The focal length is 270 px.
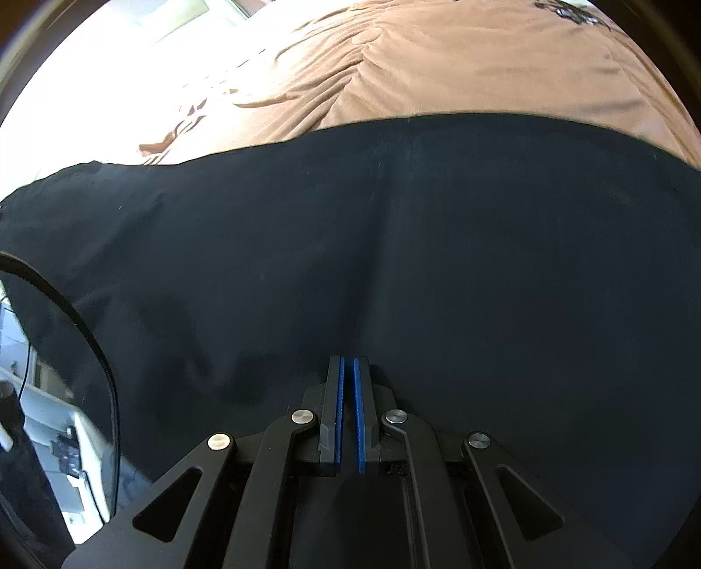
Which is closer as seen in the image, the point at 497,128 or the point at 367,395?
the point at 367,395

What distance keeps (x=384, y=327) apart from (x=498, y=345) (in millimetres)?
55

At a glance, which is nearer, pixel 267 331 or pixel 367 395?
pixel 367 395

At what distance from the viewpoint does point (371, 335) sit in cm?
13.1

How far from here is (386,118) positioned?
0.562 feet

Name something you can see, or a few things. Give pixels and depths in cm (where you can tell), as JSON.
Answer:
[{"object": "black cable", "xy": [88, 333]}, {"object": "black pants", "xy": [394, 241], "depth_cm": 14.4}]

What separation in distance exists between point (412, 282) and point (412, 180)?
6.8 cm

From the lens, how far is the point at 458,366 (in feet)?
0.375

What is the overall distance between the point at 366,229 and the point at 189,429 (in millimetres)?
158

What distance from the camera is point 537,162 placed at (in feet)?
0.419

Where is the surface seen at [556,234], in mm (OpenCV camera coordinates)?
(114, -32, 115)

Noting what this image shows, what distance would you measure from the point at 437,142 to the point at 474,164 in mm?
31

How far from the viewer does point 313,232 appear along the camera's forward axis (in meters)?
0.159

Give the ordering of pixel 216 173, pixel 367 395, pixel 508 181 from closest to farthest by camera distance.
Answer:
pixel 367 395, pixel 508 181, pixel 216 173

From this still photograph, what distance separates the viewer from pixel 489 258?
0.126 m

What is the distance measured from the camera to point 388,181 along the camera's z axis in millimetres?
160

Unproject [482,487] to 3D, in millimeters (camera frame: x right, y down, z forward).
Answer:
(34, 48, 50)

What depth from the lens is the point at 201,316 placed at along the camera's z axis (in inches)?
6.30
